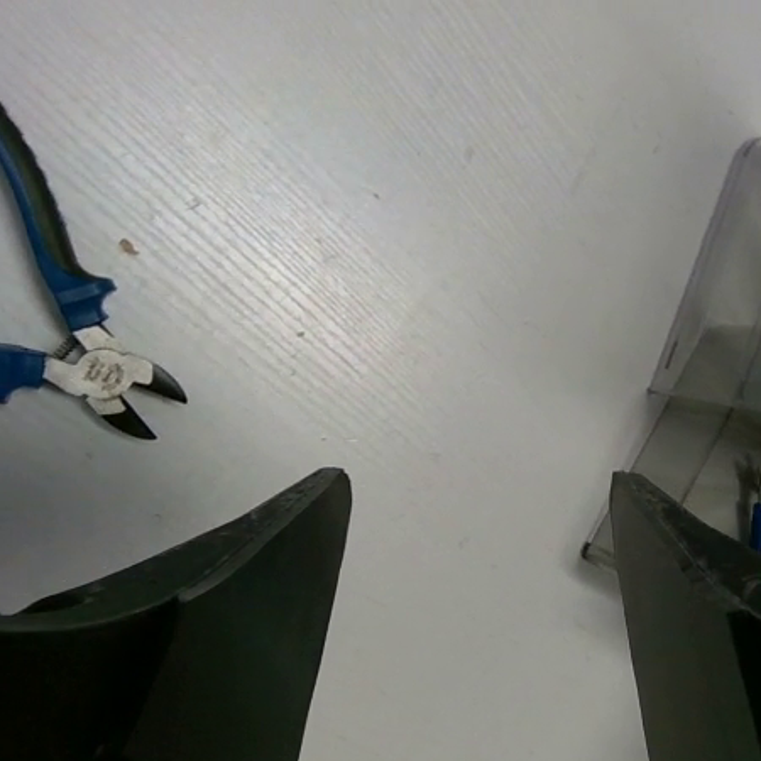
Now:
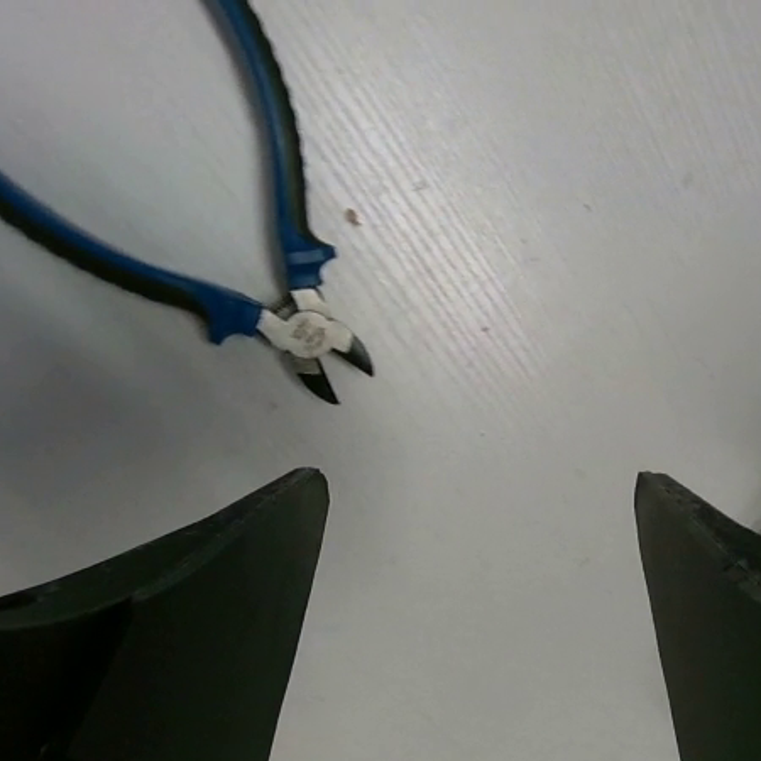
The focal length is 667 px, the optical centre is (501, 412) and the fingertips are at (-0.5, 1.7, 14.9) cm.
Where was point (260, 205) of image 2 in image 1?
[16, 248]
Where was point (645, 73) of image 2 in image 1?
[401, 58]
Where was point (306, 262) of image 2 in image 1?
[82, 299]
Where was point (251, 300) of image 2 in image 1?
[30, 350]
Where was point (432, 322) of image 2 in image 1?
[241, 337]
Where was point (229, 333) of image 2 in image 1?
[11, 389]
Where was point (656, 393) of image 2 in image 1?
[495, 363]
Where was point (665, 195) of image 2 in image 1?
[451, 171]
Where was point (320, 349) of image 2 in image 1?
[120, 386]
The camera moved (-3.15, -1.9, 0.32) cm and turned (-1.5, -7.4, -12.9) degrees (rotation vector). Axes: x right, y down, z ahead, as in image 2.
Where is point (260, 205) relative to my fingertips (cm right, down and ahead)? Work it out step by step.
Same point in image 1: (16, 248)
Lens distortion: small
With the camera's turn undone = (16, 248) rotated by (1.5, 7.4, 12.9) degrees = (179, 154)
Shift in x = 179 − 260 = -81 px
Pixels from centre = 179 − 501 = -322 px
Depth = (focal length × move right − pixels from centre × move ahead) ÷ shift = (667 × (-3.15) − (-322) × 0.32) ÷ (-81) = (-2101.05 − (-103.04)) ÷ (-81) = -1998.01 ÷ (-81) = 24.7 cm
Right of the camera = (x − centre x) × depth ÷ focal length = (260 − 501) × 24.7 ÷ 667 = -8.9 cm
Down from the camera = (y − centre y) × depth ÷ focal length = (205 − 412) × 24.7 ÷ 667 = -7.7 cm
From the fingertips = (right, down, depth) − fingertips = (-8.9, -7.7, 24.7) − (-0.5, 1.7, 14.9) = (-8.4, -9.4, 9.8) cm
Would the fingertips close on that exact spot? no
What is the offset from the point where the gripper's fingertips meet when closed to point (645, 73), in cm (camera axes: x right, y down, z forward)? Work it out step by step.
Same point in image 1: (401, 58)
Lens distortion: small
With the camera's turn undone = (401, 58) rotated by (1.5, 7.4, 12.9) degrees = (570, 33)
Shift in x = 570 − 645 = -75 px
Pixels from centre = 570 − 501 = 69 px
Depth = (focal length × move right − pixels from centre × move ahead) ÷ shift = (667 × (-3.15) − 69 × 0.32) ÷ (-75) = (-2101.05 − 22.08) ÷ (-75) = -2123.13 ÷ (-75) = 28.3 cm
Right of the camera = (x − centre x) × depth ÷ focal length = (645 − 501) × 28.3 ÷ 667 = 6.1 cm
Down from the camera = (y − centre y) × depth ÷ focal length = (73 − 412) × 28.3 ÷ 667 = -14.4 cm
From the fingertips = (right, down, depth) − fingertips = (6.1, -14.4, 28.3) − (-0.5, 1.7, 14.9) = (6.6, -16.1, 13.4) cm
Would the fingertips close on that exact spot? no
